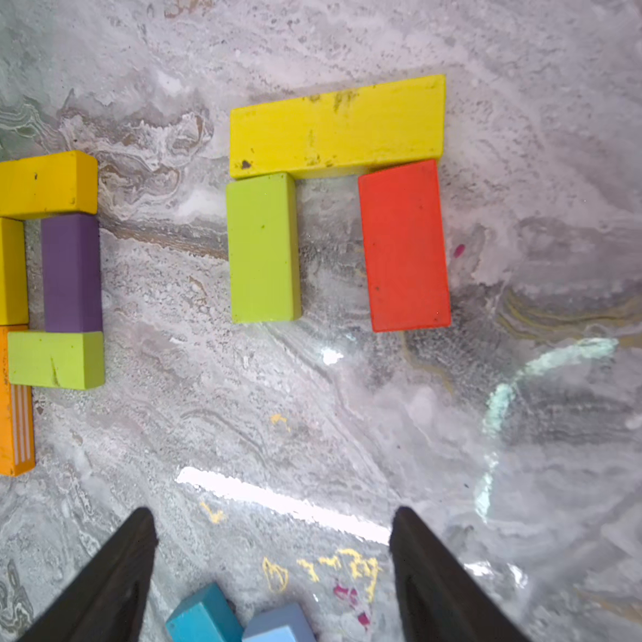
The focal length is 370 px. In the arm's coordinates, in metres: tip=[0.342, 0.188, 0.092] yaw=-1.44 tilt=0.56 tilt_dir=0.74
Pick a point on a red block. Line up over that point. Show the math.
Red block: at (404, 239)
Where the gripper would land: (329, 435)
Error right in the image ~ 0.032 m
Error up in the image ~ 0.081 m
Image right, in the arm's axes = (cos(yaw), sin(yaw)) = (cos(-1.44), sin(-1.44)) = (0.130, -0.991)
Image up, in the arm's axes = (-sin(yaw), cos(yaw)) = (0.991, 0.130)
Move = error right * image right + error up * image up = 0.032 * (0.130, -0.991) + 0.081 * (0.991, 0.130) = (0.084, -0.021) m
Target = tip + move = (0.342, 0.188) + (0.084, -0.021) = (0.426, 0.167) m
Length of the move = sqrt(0.084**2 + (-0.021)**2) = 0.087 m
Lined up before moving (within 0.02 m)? 0.087 >= 0.02, so no
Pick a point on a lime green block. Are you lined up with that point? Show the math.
Lime green block: at (262, 198)
Where the gripper would land: (329, 435)
Error right in the image ~ -0.027 m
Error up in the image ~ 0.100 m
Image right, in the arm's axes = (cos(yaw), sin(yaw)) = (cos(-1.44), sin(-1.44)) = (0.130, -0.991)
Image up, in the arm's axes = (-sin(yaw), cos(yaw)) = (0.991, 0.130)
Move = error right * image right + error up * image up = -0.027 * (0.130, -0.991) + 0.100 * (0.991, 0.130) = (0.096, 0.040) m
Target = tip + move = (0.342, 0.188) + (0.096, 0.040) = (0.438, 0.228) m
Length of the move = sqrt(0.096**2 + 0.040**2) = 0.104 m
Lined up (within 0.02 m)? 0.104 >= 0.02, so no
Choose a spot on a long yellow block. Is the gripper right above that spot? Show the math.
Long yellow block: at (360, 130)
Where the gripper would land: (329, 435)
Error right in the image ~ 0.015 m
Error up in the image ~ 0.121 m
Image right, in the arm's axes = (cos(yaw), sin(yaw)) = (cos(-1.44), sin(-1.44)) = (0.130, -0.991)
Image up, in the arm's axes = (-sin(yaw), cos(yaw)) = (0.991, 0.130)
Move = error right * image right + error up * image up = 0.015 * (0.130, -0.991) + 0.121 * (0.991, 0.130) = (0.122, 0.001) m
Target = tip + move = (0.342, 0.188) + (0.122, 0.001) = (0.464, 0.189) m
Length of the move = sqrt(0.122**2 + 0.001**2) = 0.122 m
Lined up (within 0.02 m)? 0.122 >= 0.02, so no
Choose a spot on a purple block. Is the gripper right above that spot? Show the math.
Purple block: at (69, 234)
Where the gripper would land: (329, 435)
Error right in the image ~ -0.140 m
Error up in the image ~ 0.093 m
Image right, in the arm's axes = (cos(yaw), sin(yaw)) = (cos(-1.44), sin(-1.44)) = (0.130, -0.991)
Image up, in the arm's axes = (-sin(yaw), cos(yaw)) = (0.991, 0.130)
Move = error right * image right + error up * image up = -0.140 * (0.130, -0.991) + 0.093 * (0.991, 0.130) = (0.074, 0.151) m
Target = tip + move = (0.342, 0.188) + (0.074, 0.151) = (0.416, 0.339) m
Length of the move = sqrt(0.074**2 + 0.151**2) = 0.168 m
Lined up (within 0.02 m)? 0.168 >= 0.02, so no
